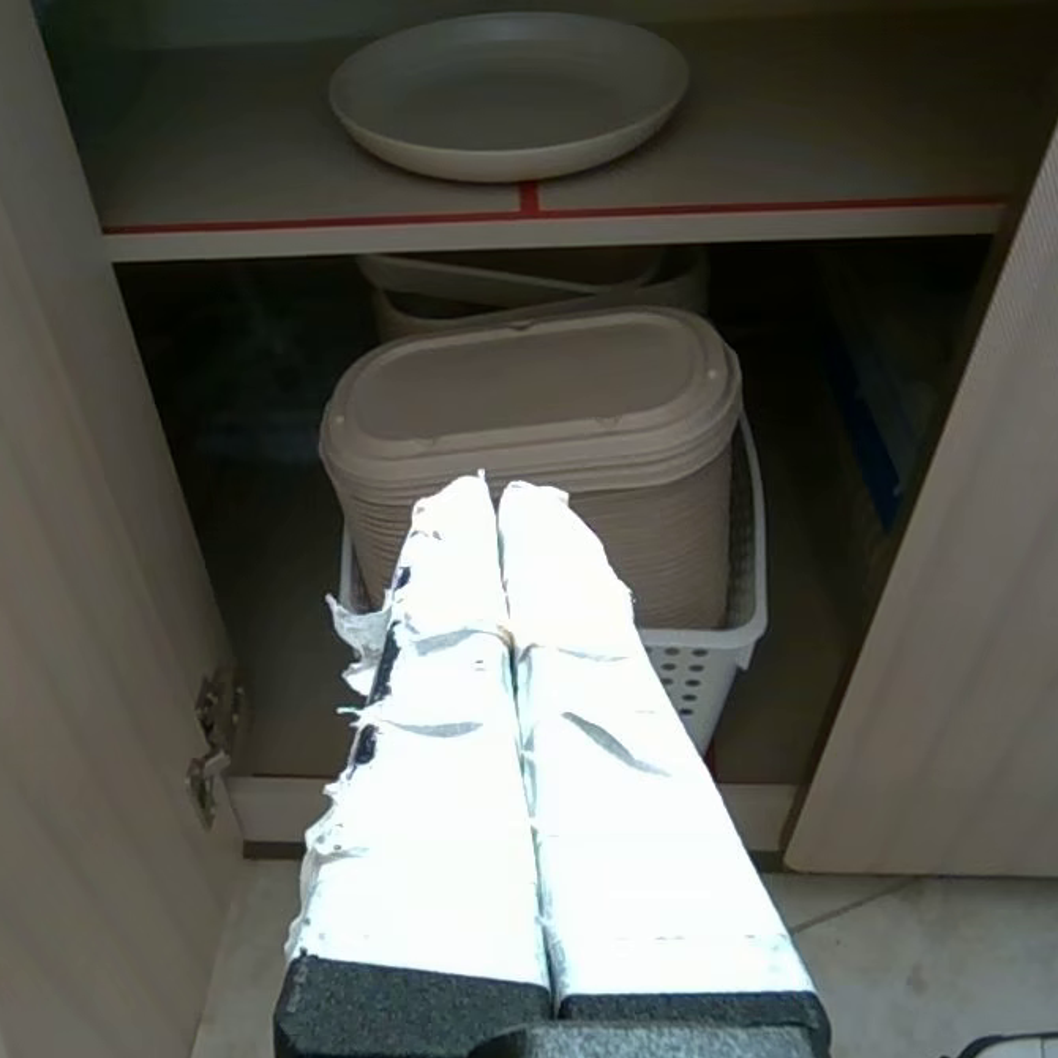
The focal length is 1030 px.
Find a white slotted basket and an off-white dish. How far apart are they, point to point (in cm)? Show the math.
White slotted basket: pixel (698, 657), depth ≈ 61.6 cm
Off-white dish: pixel (509, 97), depth ≈ 59.9 cm
Gap in the image plane ≈ 35.0 cm
Depth gap = 61.6 - 59.9 = 1.7 cm
Total distance = √(gap in the image plane² + depth gap²) = √(35.0² + 1.7²) = 35.0 cm
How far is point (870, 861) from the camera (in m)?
0.71
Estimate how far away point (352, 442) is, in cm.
58.7
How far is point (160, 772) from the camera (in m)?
0.61
